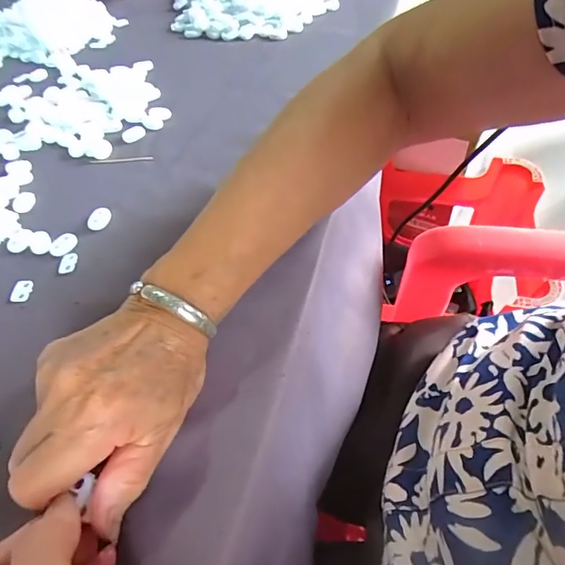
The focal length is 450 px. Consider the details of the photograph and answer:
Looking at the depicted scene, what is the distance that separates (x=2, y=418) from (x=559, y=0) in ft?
1.193

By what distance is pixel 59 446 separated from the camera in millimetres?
203

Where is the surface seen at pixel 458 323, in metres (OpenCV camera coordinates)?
(0.151, 0.035, 0.387)

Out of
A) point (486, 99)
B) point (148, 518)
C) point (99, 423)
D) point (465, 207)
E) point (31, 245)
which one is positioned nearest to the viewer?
point (99, 423)

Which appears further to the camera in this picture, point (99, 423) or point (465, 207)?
point (465, 207)

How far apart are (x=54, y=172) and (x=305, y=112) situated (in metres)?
0.267

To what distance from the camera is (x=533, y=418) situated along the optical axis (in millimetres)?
227

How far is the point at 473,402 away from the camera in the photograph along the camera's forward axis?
26.0 cm

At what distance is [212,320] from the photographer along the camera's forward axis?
0.265m

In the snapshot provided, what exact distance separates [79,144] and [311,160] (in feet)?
0.897

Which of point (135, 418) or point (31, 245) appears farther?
point (31, 245)

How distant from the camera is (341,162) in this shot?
29.2 cm

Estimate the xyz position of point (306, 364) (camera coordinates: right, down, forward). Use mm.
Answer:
(16, 54, 297)

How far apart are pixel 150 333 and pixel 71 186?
0.226 m

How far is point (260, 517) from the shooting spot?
0.241 meters

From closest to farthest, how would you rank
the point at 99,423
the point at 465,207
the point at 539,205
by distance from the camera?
1. the point at 99,423
2. the point at 539,205
3. the point at 465,207

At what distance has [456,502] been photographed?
22.9 centimetres

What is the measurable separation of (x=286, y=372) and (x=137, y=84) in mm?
387

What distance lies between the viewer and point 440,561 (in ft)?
0.761

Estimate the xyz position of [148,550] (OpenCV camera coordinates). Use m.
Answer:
(-0.065, 0.130, 0.218)

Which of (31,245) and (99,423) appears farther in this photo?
(31,245)

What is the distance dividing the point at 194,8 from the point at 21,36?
0.733 feet

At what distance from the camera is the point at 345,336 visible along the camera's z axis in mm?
355
